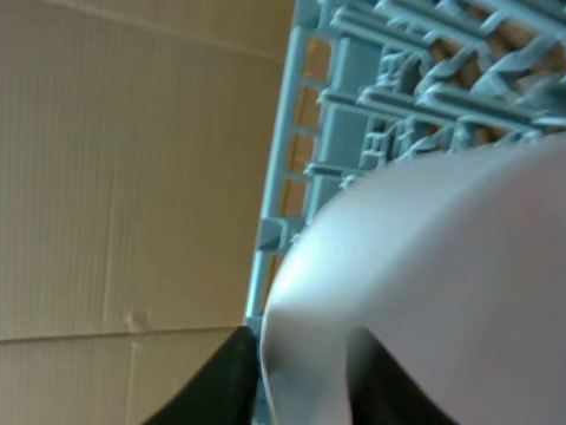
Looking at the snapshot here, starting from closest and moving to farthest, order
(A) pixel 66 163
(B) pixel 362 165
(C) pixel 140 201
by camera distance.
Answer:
(B) pixel 362 165, (A) pixel 66 163, (C) pixel 140 201

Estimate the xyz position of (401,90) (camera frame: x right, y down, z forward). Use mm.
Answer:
(96, -99, 307)

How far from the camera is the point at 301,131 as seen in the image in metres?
0.33

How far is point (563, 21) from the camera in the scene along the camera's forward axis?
19.0 cm

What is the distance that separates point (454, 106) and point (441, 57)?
0.12 meters

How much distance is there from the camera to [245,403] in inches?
3.29

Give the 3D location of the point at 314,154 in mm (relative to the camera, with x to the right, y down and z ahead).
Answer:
(28, -51, 337)

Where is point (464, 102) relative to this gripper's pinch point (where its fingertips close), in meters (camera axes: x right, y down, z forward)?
(0.086, -0.087, 0.087)

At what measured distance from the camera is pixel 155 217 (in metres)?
0.49

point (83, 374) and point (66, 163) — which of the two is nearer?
point (66, 163)

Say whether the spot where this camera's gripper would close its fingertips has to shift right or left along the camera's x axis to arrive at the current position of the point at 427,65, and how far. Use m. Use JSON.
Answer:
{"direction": "right", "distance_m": 0.105}

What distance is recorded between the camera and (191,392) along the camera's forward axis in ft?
0.20

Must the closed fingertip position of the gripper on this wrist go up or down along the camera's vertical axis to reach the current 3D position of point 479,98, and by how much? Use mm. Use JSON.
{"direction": "up", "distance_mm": 90}

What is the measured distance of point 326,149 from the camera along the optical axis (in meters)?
0.33

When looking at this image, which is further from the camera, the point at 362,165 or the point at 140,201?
the point at 140,201

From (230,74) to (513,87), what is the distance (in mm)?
340

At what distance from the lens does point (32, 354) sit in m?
0.47

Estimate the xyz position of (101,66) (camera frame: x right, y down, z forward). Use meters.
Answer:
(-0.197, -0.159, 0.423)

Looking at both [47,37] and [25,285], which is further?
[25,285]

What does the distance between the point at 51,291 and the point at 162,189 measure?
17.7 cm

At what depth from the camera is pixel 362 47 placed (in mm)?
322

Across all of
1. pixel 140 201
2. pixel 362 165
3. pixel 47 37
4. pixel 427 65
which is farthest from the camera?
pixel 140 201

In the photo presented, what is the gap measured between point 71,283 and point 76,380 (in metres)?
0.14

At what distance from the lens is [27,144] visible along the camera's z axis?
41.6 cm

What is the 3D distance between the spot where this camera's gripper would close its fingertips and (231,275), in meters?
0.46

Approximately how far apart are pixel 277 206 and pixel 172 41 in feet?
0.81

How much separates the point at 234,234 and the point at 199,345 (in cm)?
17.4
